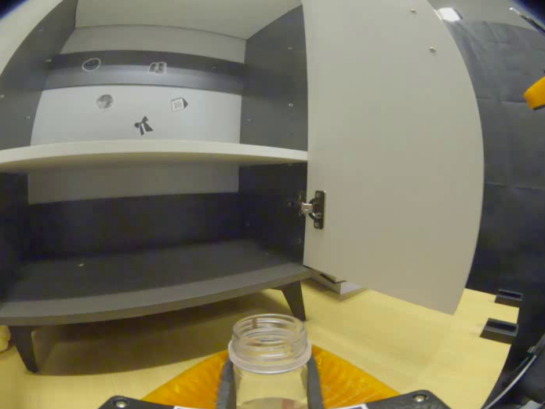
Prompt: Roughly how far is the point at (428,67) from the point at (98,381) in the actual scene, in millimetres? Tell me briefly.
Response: The distance separating the point at (428,67) and the point at (98,381) is roughly 628 mm.

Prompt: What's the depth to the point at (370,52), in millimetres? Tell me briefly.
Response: The point at (370,52) sits 280 mm from the camera.

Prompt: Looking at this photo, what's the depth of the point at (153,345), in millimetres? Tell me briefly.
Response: The z-distance from the camera to the point at (153,345) is 308 mm.

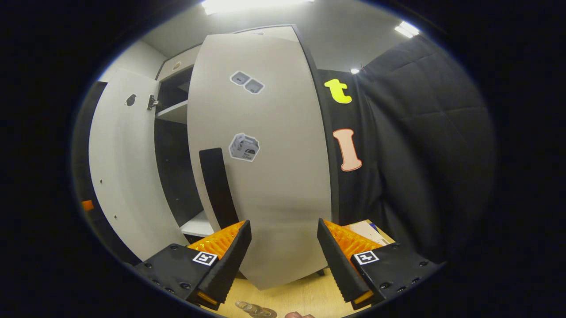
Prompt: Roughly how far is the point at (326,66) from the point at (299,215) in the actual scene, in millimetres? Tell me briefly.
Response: The distance separating the point at (326,66) and the point at (299,215) is roughly 1246 mm.

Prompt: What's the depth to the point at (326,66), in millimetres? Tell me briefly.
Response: The point at (326,66) sits 881 mm from the camera.

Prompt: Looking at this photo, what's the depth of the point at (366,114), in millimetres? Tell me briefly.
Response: The z-distance from the camera to the point at (366,114) is 870 mm.

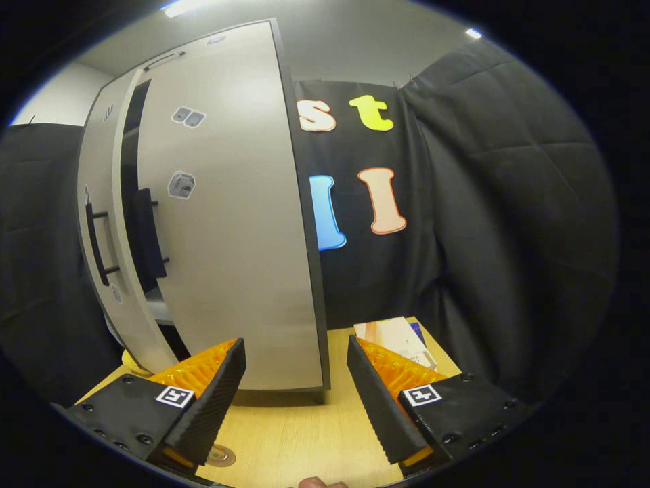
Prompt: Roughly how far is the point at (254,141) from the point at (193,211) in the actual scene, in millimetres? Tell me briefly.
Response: The distance separating the point at (254,141) and the point at (193,211) is roughly 143 mm.

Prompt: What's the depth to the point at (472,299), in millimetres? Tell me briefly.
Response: The point at (472,299) sits 671 mm from the camera.

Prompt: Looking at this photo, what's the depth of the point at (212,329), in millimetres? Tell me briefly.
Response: The z-distance from the camera to the point at (212,329) is 303 mm.

